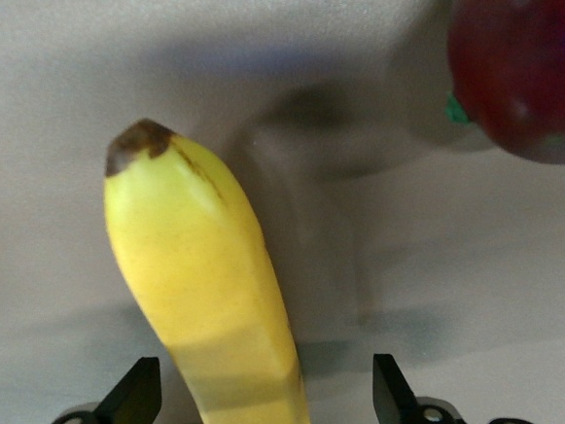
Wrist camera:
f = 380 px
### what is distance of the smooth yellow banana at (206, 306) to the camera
Roughly 10 cm

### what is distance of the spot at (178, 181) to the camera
Roughly 8 cm

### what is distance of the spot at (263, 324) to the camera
Roughly 10 cm

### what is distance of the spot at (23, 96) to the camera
Roughly 11 cm

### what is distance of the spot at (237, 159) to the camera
Roughly 12 cm

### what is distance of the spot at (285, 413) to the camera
Roughly 12 cm

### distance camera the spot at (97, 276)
Roughly 14 cm

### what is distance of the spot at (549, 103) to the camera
Roughly 6 cm

